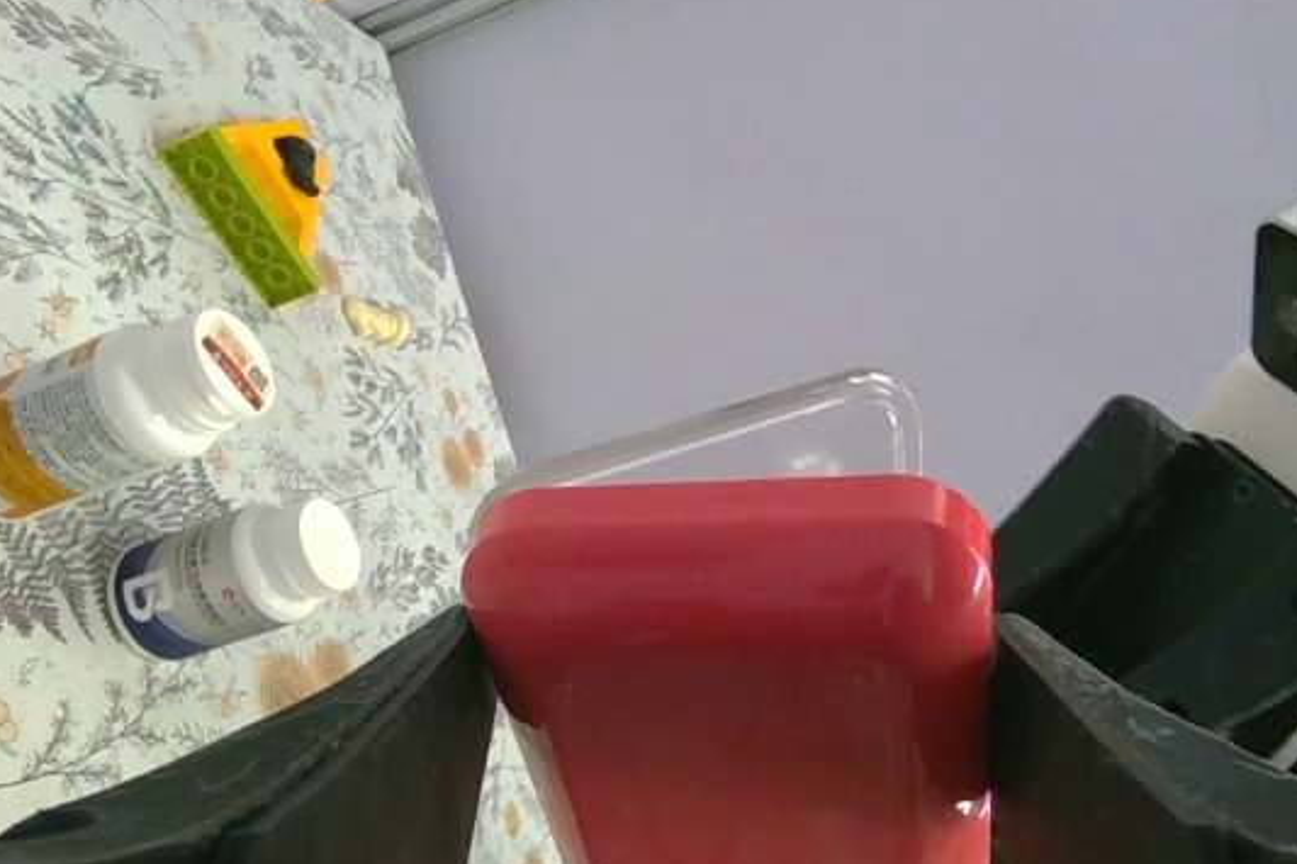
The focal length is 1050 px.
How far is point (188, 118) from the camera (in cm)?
56.4
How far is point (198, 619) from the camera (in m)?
0.41
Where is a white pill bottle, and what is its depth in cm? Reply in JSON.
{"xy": [105, 414], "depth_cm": 34.2}
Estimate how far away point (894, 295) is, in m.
0.84
